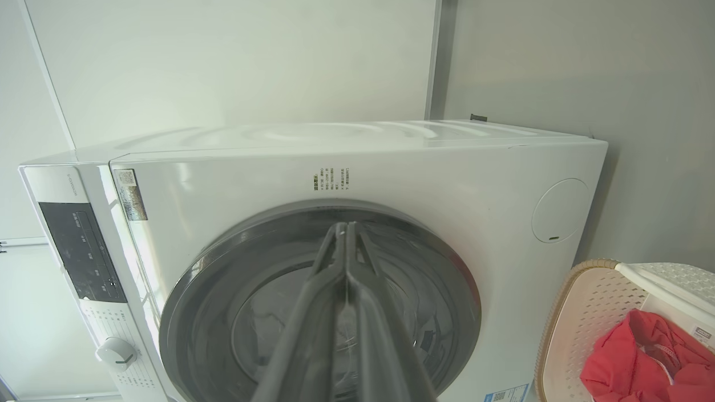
Please tell me the depth of the basket @ [587, 316] as seen from the camera. Don't use digits. Answer: thirty-nine centimetres
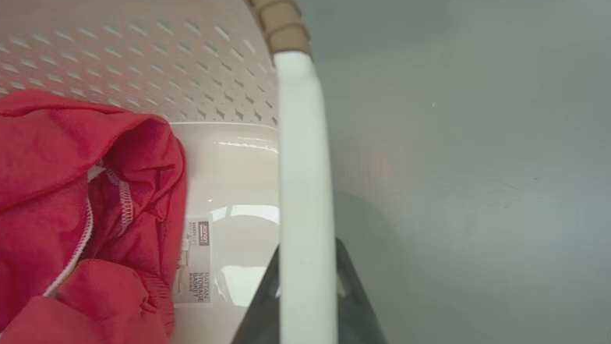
Please tell me the depth of pixel [151, 184] as seen from the camera. Don't use digits. Answer: twenty-three centimetres
